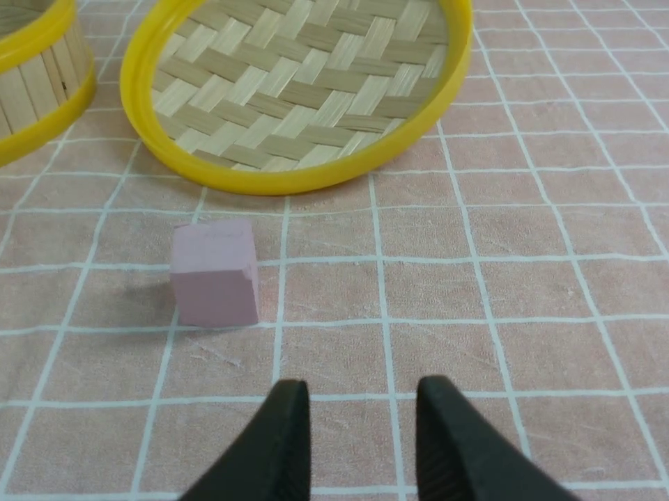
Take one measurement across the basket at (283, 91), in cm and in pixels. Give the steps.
Actual size: about 21.1 cm
Edges: (122, 97), (454, 97)
Size in the image = 454 - 122 = 332 px
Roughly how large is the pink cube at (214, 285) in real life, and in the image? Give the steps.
Actual size: about 4.7 cm
Edges: (209, 222), (218, 327)
Size in the image = sqrt((218 - 209)^2 + (327 - 222)^2) = 105 px
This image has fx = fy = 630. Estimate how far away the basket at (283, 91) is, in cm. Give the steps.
Distance = focal length * actual size / size in the image = 630 * 21.1 / 332 = 40.0 cm
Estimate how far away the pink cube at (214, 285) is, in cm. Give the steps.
Distance = focal length * actual size / size in the image = 630 * 4.7 / 105 = 28.2 cm
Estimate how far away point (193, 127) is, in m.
0.402
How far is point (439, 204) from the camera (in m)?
0.352
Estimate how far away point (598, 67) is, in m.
0.471
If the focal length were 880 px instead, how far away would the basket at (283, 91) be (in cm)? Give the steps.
Distance = focal length * actual size / size in the image = 880 * 21.1 / 332 = 55.9 cm
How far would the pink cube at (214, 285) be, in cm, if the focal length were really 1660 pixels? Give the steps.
Distance = focal length * actual size / size in the image = 1660 * 4.7 / 105 = 74.3 cm
